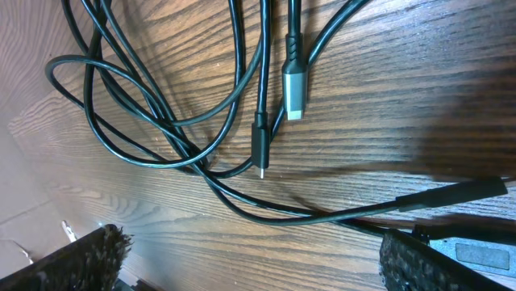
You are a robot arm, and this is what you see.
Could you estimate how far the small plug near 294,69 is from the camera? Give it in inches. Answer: 4.4
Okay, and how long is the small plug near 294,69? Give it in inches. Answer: 1.5
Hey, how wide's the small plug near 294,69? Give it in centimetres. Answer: 1.1
